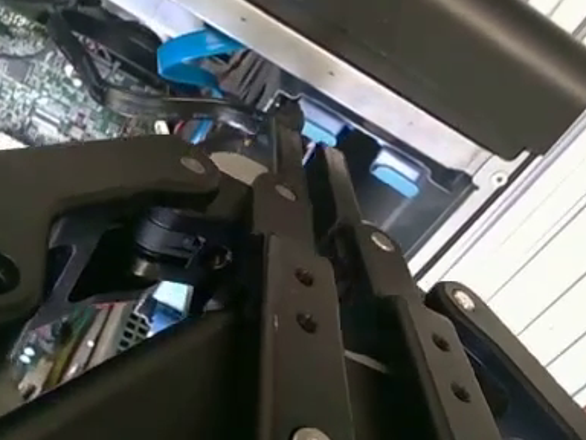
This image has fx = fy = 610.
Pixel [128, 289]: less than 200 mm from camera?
yes

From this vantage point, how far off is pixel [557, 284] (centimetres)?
Depth: 41.9 cm.

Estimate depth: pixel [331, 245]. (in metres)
Approximately 0.132 m.

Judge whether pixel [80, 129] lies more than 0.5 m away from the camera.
no

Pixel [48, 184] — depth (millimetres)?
Estimated at 86 mm.

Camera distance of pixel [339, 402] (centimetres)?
That's 7.5 cm.

